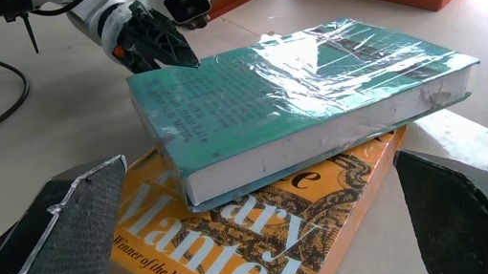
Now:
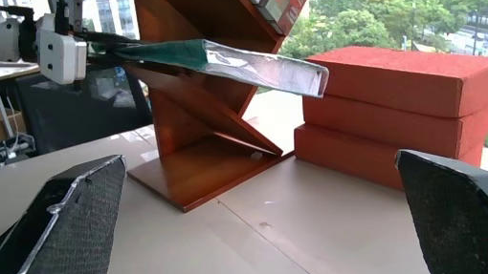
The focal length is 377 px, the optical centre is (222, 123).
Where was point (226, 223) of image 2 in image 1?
[234, 35]
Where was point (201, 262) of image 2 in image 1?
hidden
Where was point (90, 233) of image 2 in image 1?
on the gripper
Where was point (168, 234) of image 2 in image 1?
hidden
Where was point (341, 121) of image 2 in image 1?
out of view
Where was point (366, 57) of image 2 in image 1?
out of view
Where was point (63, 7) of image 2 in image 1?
out of view
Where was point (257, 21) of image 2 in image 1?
out of view
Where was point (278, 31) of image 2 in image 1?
out of view
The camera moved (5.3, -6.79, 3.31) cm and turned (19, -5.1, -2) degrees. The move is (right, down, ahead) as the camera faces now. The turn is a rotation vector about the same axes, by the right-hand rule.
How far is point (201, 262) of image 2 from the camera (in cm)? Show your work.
Match in image 1: hidden, so can't triangulate
Depth by eye ~ 37.8 cm
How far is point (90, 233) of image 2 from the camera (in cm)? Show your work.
Match in image 1: it moves with the camera, so can't triangulate
Depth by eye ~ 7.7 cm
